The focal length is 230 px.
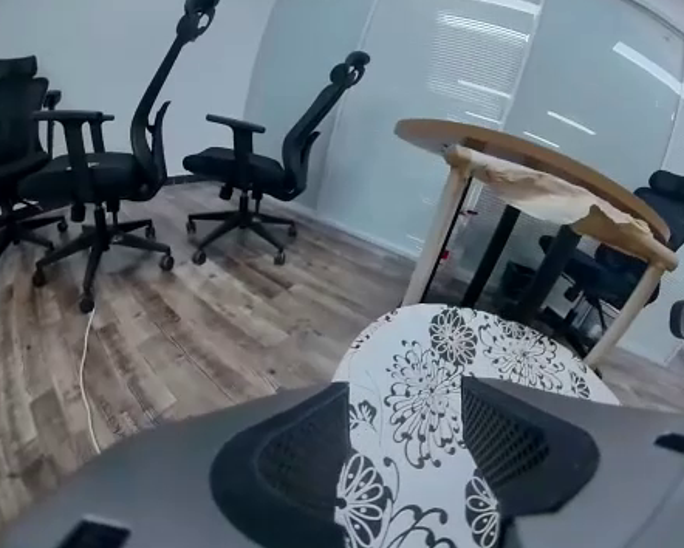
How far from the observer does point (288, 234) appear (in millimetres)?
1491

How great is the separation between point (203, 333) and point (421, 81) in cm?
165.9

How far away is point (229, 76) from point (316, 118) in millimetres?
1416

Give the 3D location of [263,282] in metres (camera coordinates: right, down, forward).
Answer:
(-0.338, 0.038, 1.027)

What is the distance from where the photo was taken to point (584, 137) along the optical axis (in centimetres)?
71.0

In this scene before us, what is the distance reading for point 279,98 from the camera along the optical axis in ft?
5.345

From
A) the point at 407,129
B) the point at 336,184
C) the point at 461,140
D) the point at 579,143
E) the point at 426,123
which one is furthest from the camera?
the point at 336,184

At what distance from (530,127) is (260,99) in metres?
2.046

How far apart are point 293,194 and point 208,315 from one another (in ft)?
2.181

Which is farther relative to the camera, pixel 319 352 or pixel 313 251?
pixel 313 251

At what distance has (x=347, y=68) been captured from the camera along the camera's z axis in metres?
0.894

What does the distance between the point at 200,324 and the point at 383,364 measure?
0.751 meters

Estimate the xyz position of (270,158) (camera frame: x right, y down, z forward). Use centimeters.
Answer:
(-43.4, -64.8, 127.4)

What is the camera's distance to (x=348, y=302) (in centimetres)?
100.9

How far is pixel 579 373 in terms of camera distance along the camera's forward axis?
21.1 centimetres

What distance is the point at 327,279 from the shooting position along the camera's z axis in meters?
1.140

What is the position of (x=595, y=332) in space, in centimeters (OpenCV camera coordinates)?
(130.4, 34.3, 76.5)

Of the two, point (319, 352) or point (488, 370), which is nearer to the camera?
point (488, 370)

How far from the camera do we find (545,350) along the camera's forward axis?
0.254m

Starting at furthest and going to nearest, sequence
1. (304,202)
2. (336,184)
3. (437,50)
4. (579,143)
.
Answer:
1. (304,202)
2. (336,184)
3. (437,50)
4. (579,143)

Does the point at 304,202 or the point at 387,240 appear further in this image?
the point at 304,202

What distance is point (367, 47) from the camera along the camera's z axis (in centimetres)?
116.8

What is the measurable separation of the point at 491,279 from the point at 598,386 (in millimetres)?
1226
